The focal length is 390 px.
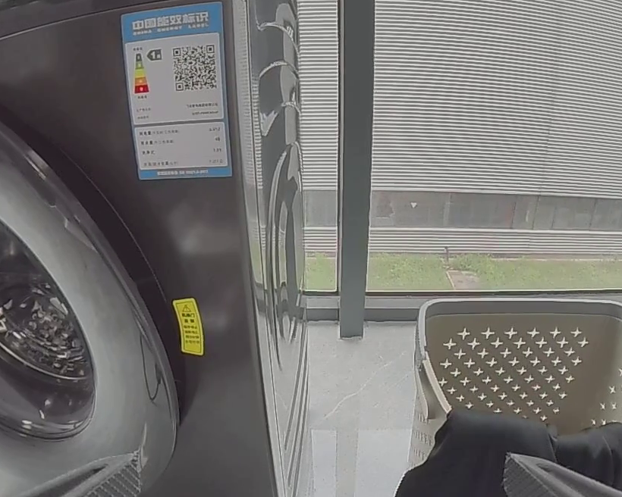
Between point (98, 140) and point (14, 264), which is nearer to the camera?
point (98, 140)

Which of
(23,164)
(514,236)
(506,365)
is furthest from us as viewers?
(514,236)

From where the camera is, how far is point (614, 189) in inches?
39.79

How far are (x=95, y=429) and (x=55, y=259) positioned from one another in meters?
0.19

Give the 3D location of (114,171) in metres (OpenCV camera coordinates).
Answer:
(-0.136, -0.054, 0.254)

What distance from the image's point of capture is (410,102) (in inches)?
37.65

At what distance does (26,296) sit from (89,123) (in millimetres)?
307

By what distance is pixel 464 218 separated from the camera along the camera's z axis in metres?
1.08

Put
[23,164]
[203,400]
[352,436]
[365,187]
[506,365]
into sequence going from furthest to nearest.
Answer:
[365,187] → [352,436] → [506,365] → [203,400] → [23,164]

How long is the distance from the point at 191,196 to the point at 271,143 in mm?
97

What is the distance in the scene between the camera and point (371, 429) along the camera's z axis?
76.6 cm

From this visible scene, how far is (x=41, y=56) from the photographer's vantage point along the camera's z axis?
0.22 m

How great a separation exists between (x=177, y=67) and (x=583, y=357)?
713 millimetres

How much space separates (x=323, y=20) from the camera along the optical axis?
0.82 meters

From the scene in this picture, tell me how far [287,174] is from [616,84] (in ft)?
3.49

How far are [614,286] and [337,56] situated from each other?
1165 mm

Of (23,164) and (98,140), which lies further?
(98,140)

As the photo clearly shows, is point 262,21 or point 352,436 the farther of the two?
point 352,436

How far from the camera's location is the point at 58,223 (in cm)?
23.2

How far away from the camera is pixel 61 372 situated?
0.44m

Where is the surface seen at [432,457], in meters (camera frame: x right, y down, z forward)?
(0.122, 0.209, 0.357)

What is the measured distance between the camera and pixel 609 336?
0.55 m

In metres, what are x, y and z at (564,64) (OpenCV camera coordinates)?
(0.669, -0.491, 0.882)
